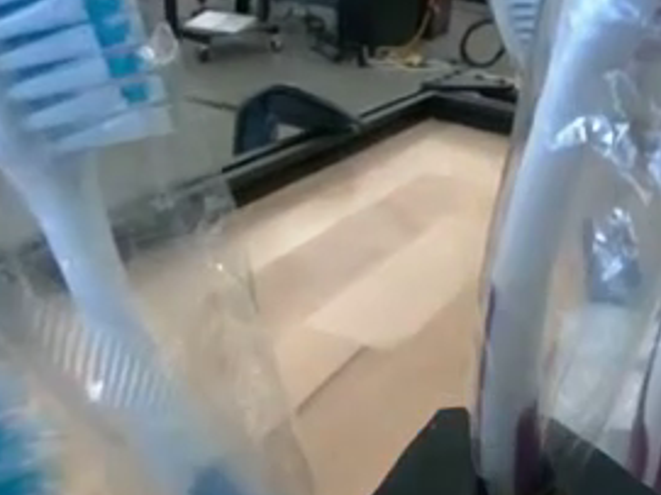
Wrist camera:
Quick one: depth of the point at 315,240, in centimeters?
About 44.7 cm from the camera.
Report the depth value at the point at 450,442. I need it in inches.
It's roughly 3.7 in from the lens.
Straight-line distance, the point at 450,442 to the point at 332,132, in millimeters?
The distance is about 498 mm.
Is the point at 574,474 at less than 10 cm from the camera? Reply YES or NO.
YES
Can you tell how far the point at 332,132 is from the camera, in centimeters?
Roughly 57.9 cm from the viewpoint.
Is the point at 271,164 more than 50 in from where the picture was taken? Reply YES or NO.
NO
